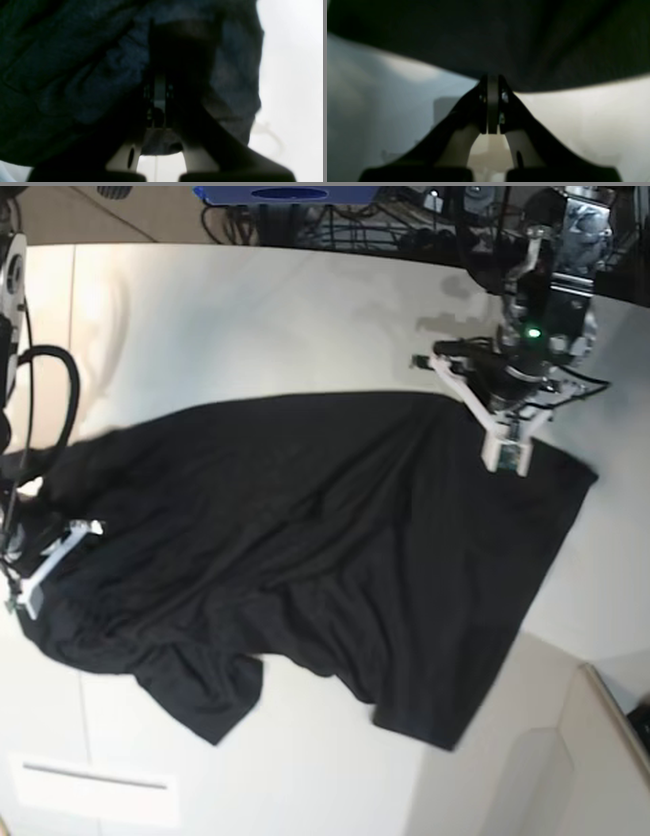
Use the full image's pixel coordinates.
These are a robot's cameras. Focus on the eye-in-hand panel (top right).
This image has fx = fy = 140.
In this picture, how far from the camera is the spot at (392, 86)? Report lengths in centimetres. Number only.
12.3

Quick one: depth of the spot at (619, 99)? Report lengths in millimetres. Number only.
121

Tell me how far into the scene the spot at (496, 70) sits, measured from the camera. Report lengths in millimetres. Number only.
130

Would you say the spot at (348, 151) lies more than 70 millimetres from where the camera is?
yes

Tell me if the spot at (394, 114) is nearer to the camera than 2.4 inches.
no

